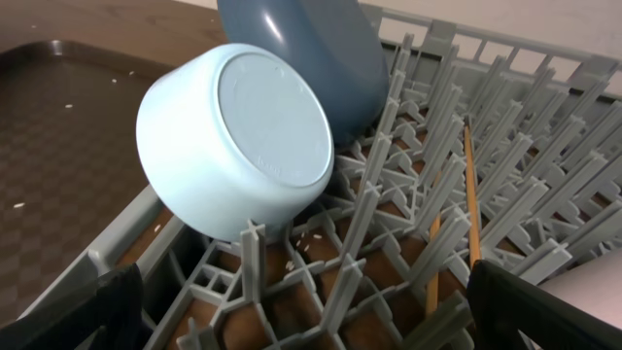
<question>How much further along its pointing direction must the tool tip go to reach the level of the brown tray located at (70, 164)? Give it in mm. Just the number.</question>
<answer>193</answer>
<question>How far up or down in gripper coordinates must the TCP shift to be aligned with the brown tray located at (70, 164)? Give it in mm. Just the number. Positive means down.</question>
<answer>42</answer>
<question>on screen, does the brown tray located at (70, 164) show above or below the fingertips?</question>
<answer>above</answer>
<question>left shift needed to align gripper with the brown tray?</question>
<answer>yes</answer>
